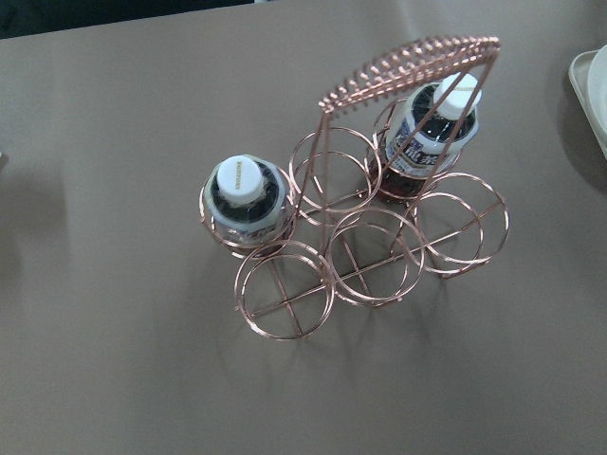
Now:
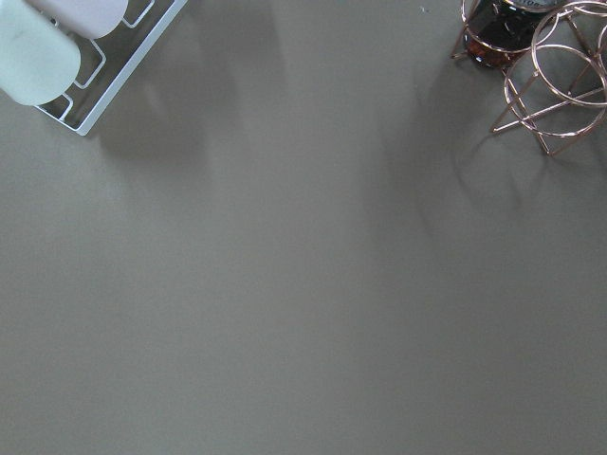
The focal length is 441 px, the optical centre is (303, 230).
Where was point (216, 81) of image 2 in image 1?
[1, 260]
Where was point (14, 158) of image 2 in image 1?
out of view
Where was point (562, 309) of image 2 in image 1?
out of view
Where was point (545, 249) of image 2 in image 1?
[291, 429]
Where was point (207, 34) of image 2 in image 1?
out of view
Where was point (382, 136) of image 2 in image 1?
[154, 317]
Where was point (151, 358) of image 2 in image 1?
out of view
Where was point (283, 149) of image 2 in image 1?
[59, 330]
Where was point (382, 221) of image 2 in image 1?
[146, 404]
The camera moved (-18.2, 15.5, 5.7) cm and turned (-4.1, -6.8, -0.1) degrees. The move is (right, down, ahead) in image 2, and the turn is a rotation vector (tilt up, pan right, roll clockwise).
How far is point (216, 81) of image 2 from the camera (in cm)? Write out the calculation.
In image 1: (1, 260)
Lens distortion: small
With the camera's turn undone = (1, 260) rotated by (4.1, 6.8, 0.1) degrees = (73, 227)
Parallax in y = 227 − 81 = 146 px
Pixels from centre = 227 − 230 = -3 px
Depth = (focal length × move down − pixels from centre × move ahead) / parallax = (441 × 15.5 − (-3) × 5.7) / 146 = (6835.5 − (-17.1)) / 146 = 6852.6 / 146 = 46.9 cm
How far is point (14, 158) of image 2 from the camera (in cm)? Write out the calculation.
In image 1: out of view, so can't triangulate
Estimated depth ≈ 47.1 cm
